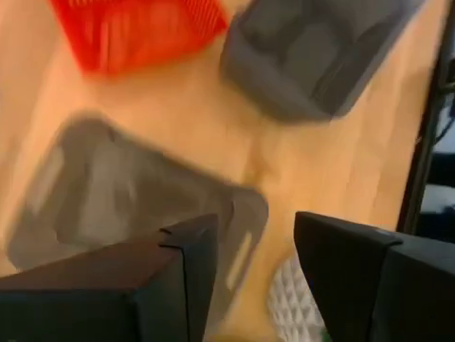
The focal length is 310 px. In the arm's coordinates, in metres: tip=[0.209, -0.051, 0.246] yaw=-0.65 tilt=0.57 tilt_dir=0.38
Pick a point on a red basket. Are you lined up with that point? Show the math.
Red basket: at (130, 34)
Where the gripper would land: (254, 227)
Offset right in the image ≈ -0.047 m
Offset up in the image ≈ 0.200 m
Image right, in the arm's axes = (cos(yaw), sin(yaw)) = (cos(-0.65), sin(-0.65)) = (0.796, -0.605)
Image up, in the arm's axes = (-sin(yaw), cos(yaw)) = (0.605, 0.796)
Move = offset right × image right + offset up × image up = -0.047 × (0.796, -0.605) + 0.200 × (0.605, 0.796) = (0.084, 0.188) m
Goal = tip + move = (0.209, -0.051) + (0.084, 0.188) = (0.293, 0.137) m
Length of the move = √(0.084² + 0.188²) = 0.206 m
Lined up (within 0.02 m)? 0.206 ≥ 0.02, so no
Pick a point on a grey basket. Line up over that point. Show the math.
Grey basket: at (306, 47)
Where the gripper would land: (254, 227)
Offset right in the image ≈ 0.146 m
Offset up in the image ≈ 0.193 m
Image right, in the arm's axes = (cos(yaw), sin(yaw)) = (cos(-0.65), sin(-0.65)) = (0.796, -0.605)
Image up, in the arm's axes = (-sin(yaw), cos(yaw)) = (0.605, 0.796)
Move = offset right × image right + offset up × image up = 0.146 × (0.796, -0.605) + 0.193 × (0.605, 0.796) = (0.233, 0.065) m
Goal = tip + move = (0.209, -0.051) + (0.233, 0.065) = (0.442, 0.014) m
Length of the move = √(0.233² + 0.065²) = 0.242 m
Already lined up (within 0.02 m)? 0.242 ≥ 0.02, so no
